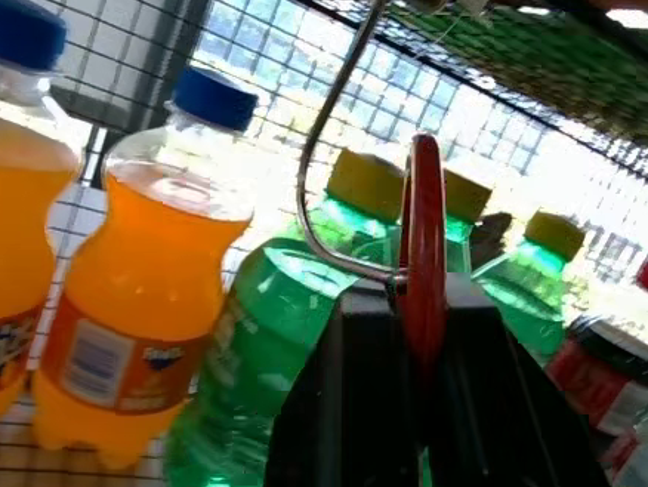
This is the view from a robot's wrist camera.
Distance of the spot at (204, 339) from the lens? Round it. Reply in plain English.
Along the camera's viewing axis, the spot at (204, 339) is 10 in out.

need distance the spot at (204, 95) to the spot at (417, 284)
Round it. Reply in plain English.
In the real scene, the spot at (204, 95) and the spot at (417, 284) are separated by 6 in, point to point.

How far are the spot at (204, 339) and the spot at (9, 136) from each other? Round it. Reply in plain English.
The distance from the spot at (204, 339) to the spot at (9, 136) is 4 in.

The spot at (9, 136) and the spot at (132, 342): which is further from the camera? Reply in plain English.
Of the pair the spot at (9, 136) and the spot at (132, 342), the one farther out is the spot at (132, 342).

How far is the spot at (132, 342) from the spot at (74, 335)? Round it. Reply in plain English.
A straight line from the spot at (132, 342) to the spot at (74, 335) would be 1 in long.

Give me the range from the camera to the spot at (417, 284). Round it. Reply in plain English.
The camera sees the spot at (417, 284) at a depth of 3 in.

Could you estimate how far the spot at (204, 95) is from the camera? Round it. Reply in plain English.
The spot at (204, 95) lies at roughly 8 in from the camera.

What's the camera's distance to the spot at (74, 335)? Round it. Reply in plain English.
Along the camera's viewing axis, the spot at (74, 335) is 9 in out.

